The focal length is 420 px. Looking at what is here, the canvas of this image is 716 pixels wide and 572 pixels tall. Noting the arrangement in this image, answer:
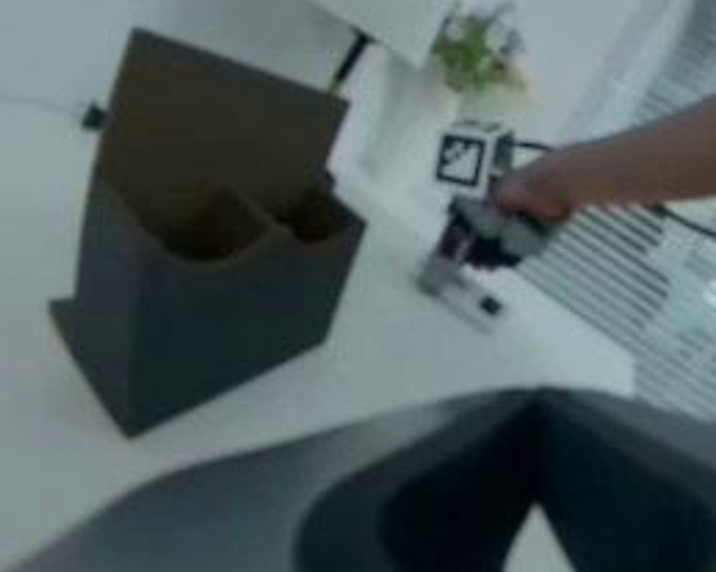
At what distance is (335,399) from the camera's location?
0.988ft

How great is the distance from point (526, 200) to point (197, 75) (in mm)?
316

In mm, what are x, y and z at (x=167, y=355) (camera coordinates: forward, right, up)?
(207, -89, -33)

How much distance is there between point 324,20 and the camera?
0.514m

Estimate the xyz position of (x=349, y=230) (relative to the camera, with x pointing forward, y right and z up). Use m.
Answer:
(0.288, -0.006, 0.036)

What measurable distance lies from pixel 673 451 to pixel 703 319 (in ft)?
2.383

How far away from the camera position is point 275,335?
0.275m

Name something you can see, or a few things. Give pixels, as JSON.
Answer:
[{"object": "container", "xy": [208, 252]}]

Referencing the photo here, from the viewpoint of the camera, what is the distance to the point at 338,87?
0.500 metres

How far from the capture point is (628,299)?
0.637m

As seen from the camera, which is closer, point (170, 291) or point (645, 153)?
point (170, 291)

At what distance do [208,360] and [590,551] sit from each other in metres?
0.198

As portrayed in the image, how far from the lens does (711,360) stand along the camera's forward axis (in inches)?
22.15

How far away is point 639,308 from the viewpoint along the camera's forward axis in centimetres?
62.7

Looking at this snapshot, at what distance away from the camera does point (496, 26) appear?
1.637 ft

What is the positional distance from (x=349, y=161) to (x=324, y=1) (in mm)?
362

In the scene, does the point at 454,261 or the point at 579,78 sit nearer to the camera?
the point at 454,261

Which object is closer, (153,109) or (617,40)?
(153,109)
